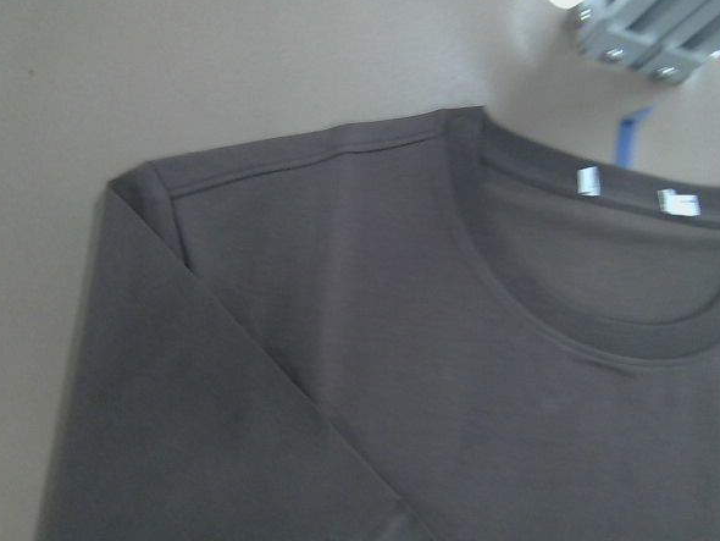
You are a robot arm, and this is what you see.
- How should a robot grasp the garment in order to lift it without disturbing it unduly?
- It should pinch the fabric gently at the shoulder seams and lift slowly.
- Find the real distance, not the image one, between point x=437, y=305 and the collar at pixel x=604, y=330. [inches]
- 3.4 inches.
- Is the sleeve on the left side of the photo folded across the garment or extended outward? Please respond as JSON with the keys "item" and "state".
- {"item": "sleeve", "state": "folded across the garment"}
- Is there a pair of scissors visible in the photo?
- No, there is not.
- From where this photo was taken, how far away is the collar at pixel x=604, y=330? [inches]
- 10.7 inches.
